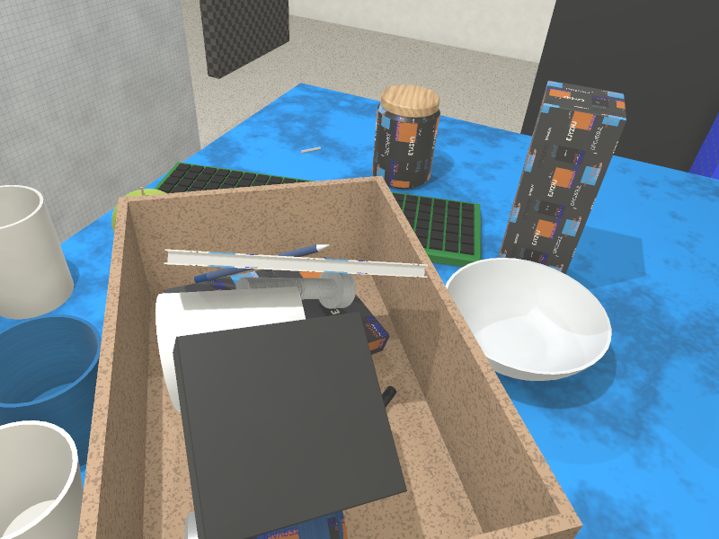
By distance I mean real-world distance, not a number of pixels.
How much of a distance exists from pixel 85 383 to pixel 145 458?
8.4 cm

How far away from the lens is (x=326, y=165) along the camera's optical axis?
83.0 centimetres

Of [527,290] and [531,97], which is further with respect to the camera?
[531,97]

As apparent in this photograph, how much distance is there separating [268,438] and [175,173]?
0.53m

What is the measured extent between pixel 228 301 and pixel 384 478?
163 mm

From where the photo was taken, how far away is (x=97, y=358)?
41.0 centimetres

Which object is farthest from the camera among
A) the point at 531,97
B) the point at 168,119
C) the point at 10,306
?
the point at 531,97

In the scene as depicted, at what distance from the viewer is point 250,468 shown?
12.18 inches

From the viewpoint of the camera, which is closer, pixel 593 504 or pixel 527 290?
pixel 593 504

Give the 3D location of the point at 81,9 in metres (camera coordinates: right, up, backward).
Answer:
(-0.454, 0.424, -0.892)

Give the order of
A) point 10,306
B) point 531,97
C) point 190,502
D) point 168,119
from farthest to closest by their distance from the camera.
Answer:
1. point 531,97
2. point 168,119
3. point 10,306
4. point 190,502

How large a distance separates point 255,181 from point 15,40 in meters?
0.43

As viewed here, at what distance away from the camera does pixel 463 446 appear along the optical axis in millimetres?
428

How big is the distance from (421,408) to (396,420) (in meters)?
0.03

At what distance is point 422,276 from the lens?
405 millimetres

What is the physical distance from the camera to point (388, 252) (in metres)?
0.56

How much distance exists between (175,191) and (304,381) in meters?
0.46

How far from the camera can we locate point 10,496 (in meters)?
0.39

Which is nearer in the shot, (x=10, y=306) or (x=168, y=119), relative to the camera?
(x=10, y=306)

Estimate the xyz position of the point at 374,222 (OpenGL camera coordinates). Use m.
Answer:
(0.016, 0.051, -0.595)

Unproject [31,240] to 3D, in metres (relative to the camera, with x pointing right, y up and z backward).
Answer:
(-0.307, 0.027, -0.511)

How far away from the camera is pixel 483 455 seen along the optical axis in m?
0.39

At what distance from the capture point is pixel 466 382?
40.8 centimetres
